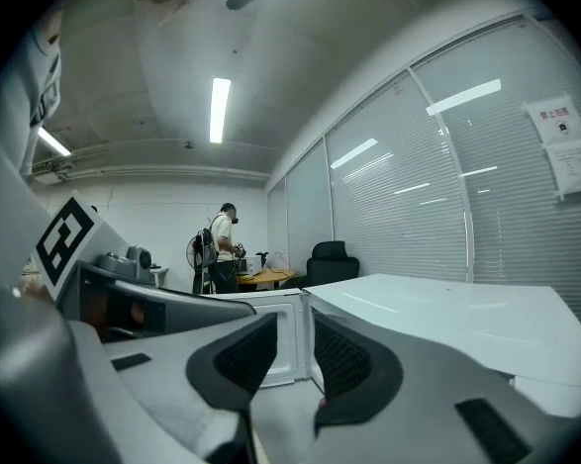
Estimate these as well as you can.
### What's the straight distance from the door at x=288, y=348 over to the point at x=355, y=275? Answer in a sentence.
The vector from the door at x=288, y=348 to the point at x=355, y=275 has a length of 0.92 meters.

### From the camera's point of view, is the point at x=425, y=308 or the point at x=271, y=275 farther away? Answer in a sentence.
Of the pair the point at x=271, y=275 and the point at x=425, y=308, the one farther out is the point at x=271, y=275.

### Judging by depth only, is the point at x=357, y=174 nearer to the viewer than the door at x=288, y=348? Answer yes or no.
No.

